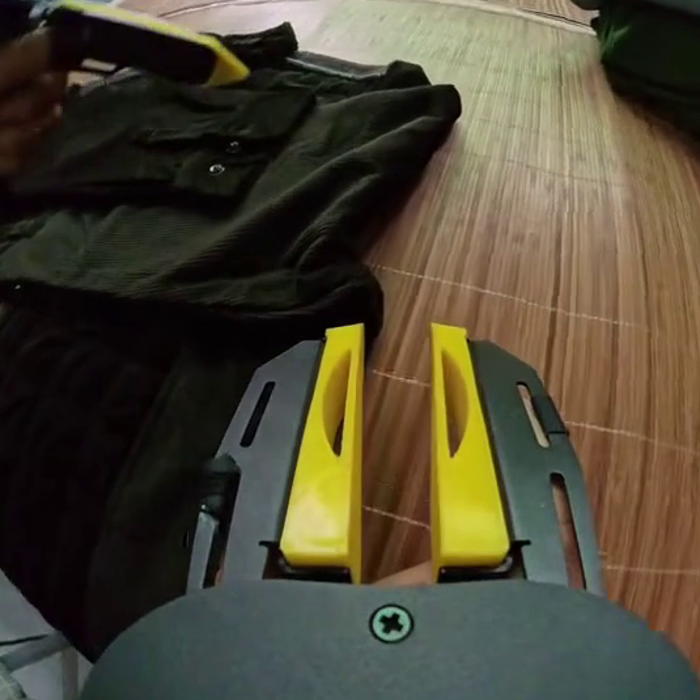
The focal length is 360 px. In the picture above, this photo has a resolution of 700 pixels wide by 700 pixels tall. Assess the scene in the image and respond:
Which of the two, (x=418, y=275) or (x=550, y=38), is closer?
(x=418, y=275)

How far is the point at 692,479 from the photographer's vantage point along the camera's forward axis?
0.485 feet

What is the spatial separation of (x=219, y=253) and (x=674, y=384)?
0.309 m

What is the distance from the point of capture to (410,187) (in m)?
0.268

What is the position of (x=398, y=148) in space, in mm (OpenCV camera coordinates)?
(31, -143, 233)

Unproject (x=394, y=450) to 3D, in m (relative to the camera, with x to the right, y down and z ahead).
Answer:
(0.023, 0.055, 0.192)

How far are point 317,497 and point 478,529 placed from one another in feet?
0.104

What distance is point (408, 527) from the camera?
0.569 ft

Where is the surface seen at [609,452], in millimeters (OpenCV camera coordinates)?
(143, 58, 165)

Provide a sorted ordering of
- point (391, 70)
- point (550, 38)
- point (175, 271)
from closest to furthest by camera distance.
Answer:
point (175, 271)
point (391, 70)
point (550, 38)

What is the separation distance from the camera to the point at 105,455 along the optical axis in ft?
0.648

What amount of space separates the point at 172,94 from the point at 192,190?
197mm

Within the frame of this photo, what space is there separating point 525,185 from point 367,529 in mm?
275

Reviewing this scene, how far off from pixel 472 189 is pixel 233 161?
194 millimetres

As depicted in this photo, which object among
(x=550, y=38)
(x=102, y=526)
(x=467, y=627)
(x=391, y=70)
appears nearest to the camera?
(x=467, y=627)

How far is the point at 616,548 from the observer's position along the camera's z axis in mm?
143

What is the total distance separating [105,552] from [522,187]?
387 millimetres

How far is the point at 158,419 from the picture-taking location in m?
0.203

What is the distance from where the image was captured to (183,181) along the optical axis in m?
0.264

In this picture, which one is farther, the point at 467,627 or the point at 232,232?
the point at 232,232

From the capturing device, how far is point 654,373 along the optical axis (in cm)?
17.7

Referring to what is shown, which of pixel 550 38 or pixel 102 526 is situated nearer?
pixel 102 526

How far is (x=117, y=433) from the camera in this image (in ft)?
0.664
